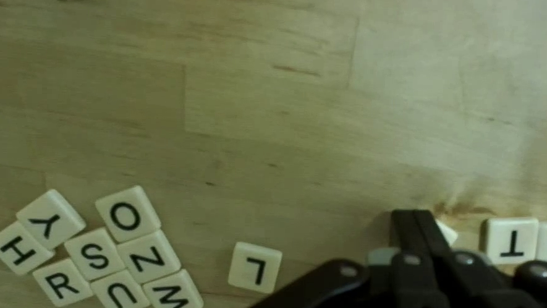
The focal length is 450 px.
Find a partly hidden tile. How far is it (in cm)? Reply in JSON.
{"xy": [64, 284], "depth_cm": 18.1}
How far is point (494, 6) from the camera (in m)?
0.145
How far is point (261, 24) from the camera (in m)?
0.148
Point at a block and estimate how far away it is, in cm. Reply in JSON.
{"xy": [50, 218], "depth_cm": 17.1}
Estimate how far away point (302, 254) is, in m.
0.180
